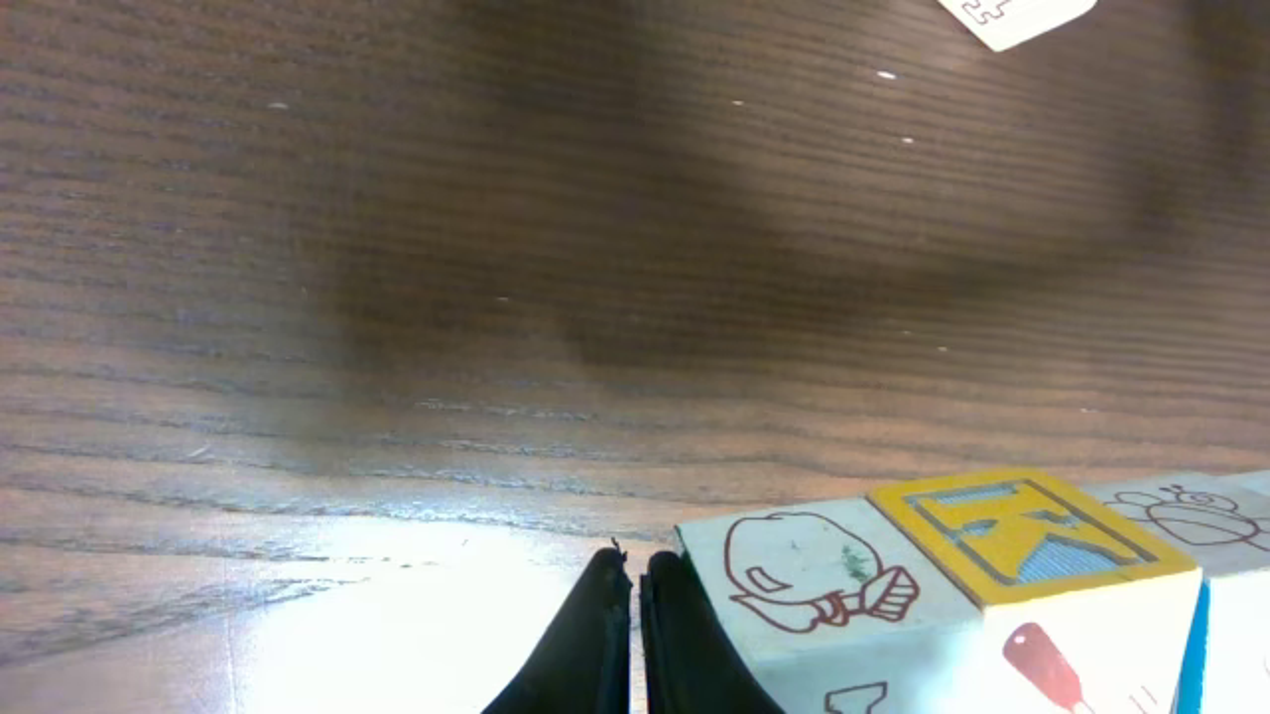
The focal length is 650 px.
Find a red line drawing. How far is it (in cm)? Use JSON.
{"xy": [790, 597], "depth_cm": 8.4}
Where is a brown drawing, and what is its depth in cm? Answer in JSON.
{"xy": [1034, 655], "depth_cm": 8.4}
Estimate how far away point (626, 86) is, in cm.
14.8
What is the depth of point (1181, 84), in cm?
20.0
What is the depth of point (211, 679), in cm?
13.4
